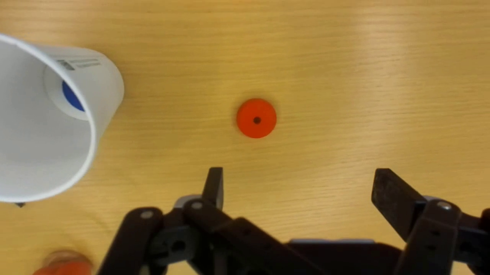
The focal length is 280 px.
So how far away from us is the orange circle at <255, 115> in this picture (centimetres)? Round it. It's roughly 26 cm from the lens.
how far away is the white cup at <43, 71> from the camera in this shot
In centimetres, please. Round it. Maybe 23 cm.
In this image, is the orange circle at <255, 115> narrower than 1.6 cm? No.
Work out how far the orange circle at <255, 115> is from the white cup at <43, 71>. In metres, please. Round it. My estimate is 0.18 m.
